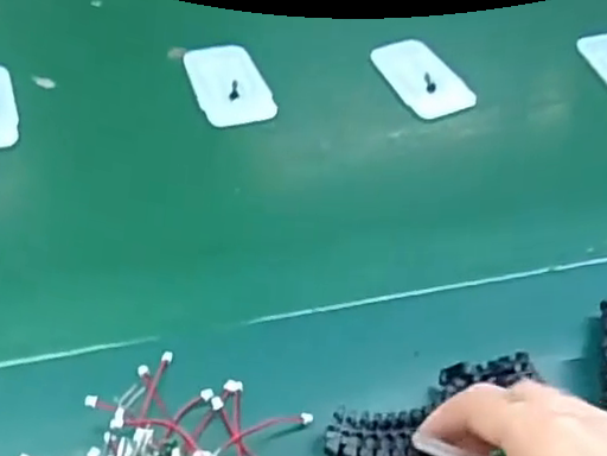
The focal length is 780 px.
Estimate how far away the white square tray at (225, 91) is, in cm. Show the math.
Edges: (215, 46), (244, 124)
Actual span ~ 5.3 cm
Span in pixels = sqrt((244 - 215)**2 + (124 - 46)**2) = 83 px
Distance from the camera = focal length * actual span / span in pixels = 780 * 5.3 / 83 = 49.8 cm
